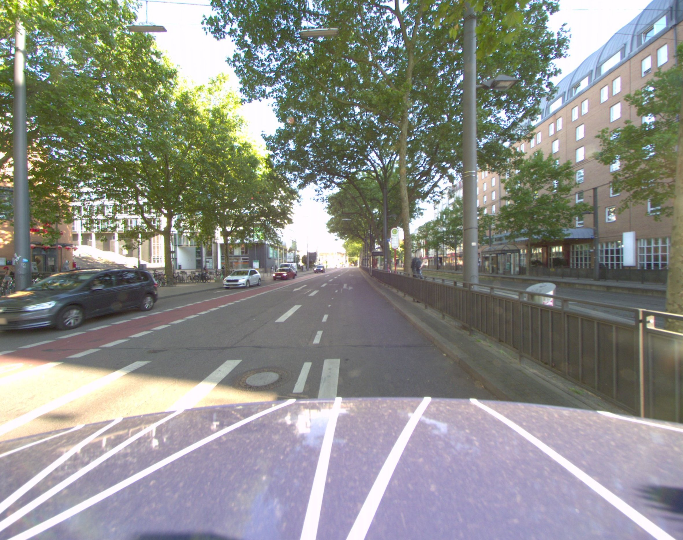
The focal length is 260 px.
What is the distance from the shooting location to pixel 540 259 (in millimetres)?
40898

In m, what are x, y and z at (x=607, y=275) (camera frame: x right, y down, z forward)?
(17.34, 0.39, 17.35)

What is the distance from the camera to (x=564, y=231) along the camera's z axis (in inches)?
872

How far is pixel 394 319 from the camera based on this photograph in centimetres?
781

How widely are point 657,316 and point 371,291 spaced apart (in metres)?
10.8

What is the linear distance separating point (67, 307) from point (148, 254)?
217 ft

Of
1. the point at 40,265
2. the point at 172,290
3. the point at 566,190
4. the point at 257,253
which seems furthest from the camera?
the point at 257,253

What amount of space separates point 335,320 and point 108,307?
7046mm

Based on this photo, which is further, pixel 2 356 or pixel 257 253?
pixel 257 253

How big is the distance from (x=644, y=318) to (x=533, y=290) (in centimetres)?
819

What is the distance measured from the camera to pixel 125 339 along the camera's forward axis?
6.41 metres

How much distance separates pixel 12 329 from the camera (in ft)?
21.0

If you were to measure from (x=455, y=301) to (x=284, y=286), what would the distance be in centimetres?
1724

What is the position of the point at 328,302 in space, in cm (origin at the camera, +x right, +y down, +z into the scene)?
(-57, 143, 1163)

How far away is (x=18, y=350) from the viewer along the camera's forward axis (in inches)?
228

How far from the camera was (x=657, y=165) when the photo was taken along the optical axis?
12.2 meters

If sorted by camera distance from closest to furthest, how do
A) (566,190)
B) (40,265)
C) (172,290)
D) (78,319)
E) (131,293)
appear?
(78,319) → (131,293) → (172,290) → (566,190) → (40,265)

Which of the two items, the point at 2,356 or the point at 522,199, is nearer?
the point at 2,356

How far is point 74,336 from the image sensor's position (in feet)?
22.4

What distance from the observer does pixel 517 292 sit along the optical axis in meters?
15.2

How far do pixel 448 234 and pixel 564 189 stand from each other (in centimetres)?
2308

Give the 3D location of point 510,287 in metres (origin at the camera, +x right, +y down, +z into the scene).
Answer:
(11.12, 1.17, 17.46)

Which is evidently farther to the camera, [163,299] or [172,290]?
[172,290]
